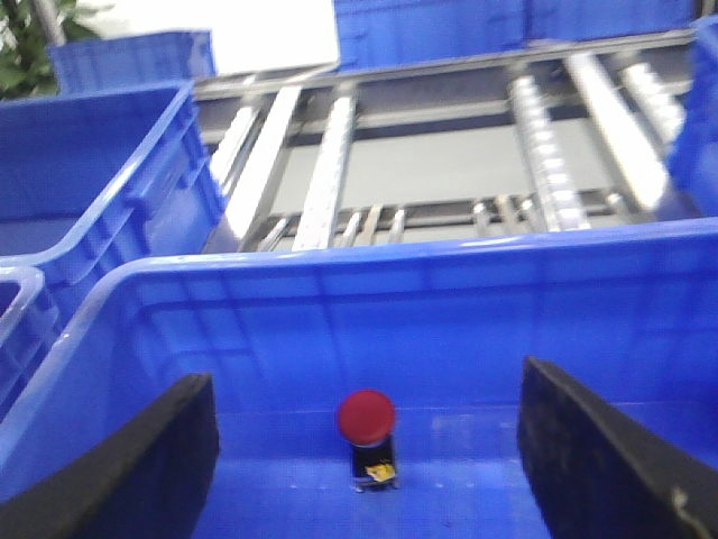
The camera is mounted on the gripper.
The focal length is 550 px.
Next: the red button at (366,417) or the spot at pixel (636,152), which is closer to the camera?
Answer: The red button at (366,417), it seems.
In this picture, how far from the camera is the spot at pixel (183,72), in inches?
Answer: The depth is 58.7in.
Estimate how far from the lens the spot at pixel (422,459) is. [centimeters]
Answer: Roughly 39.0cm from the viewpoint.
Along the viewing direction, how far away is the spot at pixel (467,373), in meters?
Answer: Looks like 0.391m.
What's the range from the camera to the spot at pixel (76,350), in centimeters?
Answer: 31.0cm.
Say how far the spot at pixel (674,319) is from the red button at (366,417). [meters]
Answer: It's about 0.201m.
